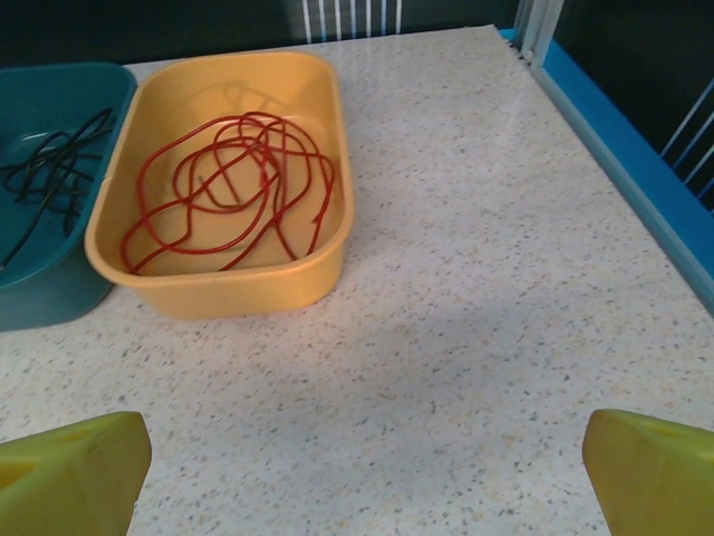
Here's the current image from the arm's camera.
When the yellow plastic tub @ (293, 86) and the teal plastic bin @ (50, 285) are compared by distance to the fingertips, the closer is the teal plastic bin.
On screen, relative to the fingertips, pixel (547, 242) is higher.
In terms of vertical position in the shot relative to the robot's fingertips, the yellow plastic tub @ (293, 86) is further up.
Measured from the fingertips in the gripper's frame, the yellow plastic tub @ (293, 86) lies 6.2 cm left, 4.9 cm up and 36.5 cm forward.
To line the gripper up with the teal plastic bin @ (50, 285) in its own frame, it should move 18.7 cm left and 4.9 cm down.
